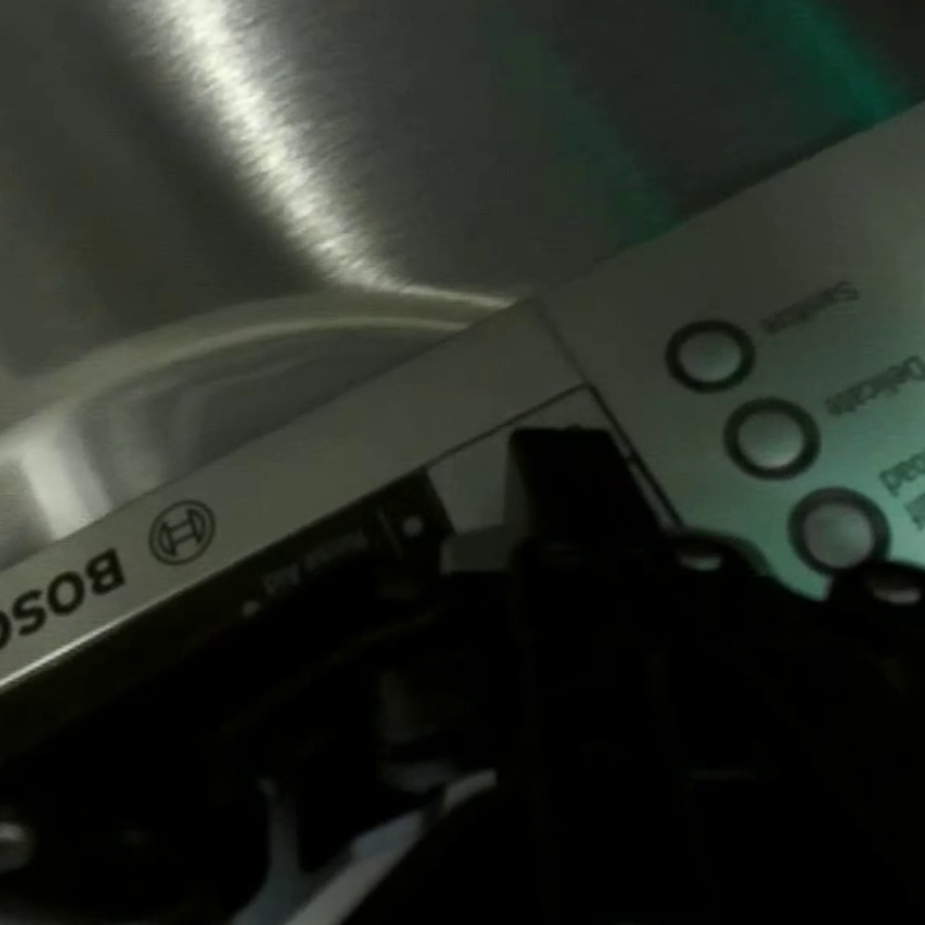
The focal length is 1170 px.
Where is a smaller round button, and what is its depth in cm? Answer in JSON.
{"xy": [709, 356], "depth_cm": 18.4}
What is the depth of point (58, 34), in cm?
31.8
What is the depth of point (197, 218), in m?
0.259
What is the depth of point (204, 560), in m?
0.189
